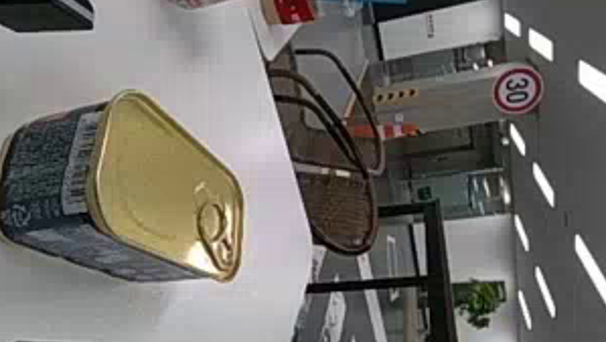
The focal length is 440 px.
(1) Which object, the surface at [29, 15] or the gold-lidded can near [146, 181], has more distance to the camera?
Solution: the gold-lidded can near [146, 181]
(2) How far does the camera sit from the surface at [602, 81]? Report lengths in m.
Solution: about 4.19 meters
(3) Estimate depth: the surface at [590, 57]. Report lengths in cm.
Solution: about 439 centimeters
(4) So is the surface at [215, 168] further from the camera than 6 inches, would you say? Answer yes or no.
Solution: yes
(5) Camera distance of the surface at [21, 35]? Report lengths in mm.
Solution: about 173 millimeters
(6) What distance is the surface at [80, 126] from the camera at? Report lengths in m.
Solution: about 0.15 meters
